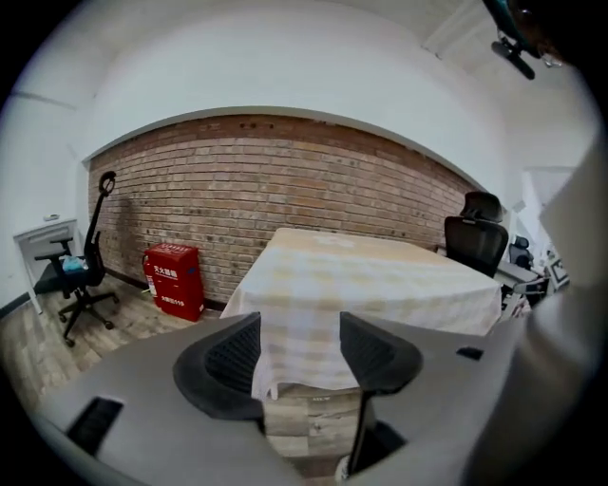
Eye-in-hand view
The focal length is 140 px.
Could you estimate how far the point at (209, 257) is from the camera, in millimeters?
Looks like 975 mm.
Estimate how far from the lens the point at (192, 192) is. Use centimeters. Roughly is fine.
The depth is 84 cm.
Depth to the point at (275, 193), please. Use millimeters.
Around 883 mm.
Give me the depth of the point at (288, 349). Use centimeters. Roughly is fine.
I'd say 22 cm.
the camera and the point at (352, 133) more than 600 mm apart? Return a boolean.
true
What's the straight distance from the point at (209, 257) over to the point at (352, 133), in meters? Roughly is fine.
Best guess: 1.36 m.
